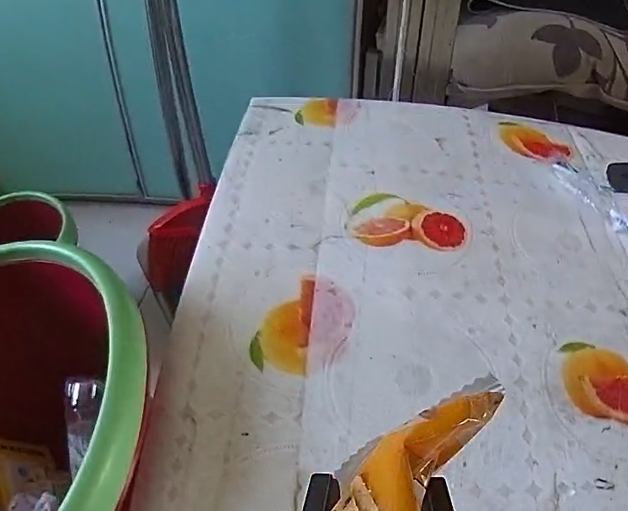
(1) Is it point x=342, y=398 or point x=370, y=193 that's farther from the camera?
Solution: point x=370, y=193
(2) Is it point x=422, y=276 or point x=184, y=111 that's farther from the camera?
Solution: point x=184, y=111
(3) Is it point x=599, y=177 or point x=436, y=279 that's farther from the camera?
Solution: point x=599, y=177
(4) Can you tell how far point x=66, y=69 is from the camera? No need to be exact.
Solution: 34 inches
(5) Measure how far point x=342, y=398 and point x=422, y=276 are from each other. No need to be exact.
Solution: 4 inches
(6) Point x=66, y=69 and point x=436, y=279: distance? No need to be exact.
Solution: 33 inches
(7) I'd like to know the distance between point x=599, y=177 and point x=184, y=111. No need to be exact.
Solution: 21 inches
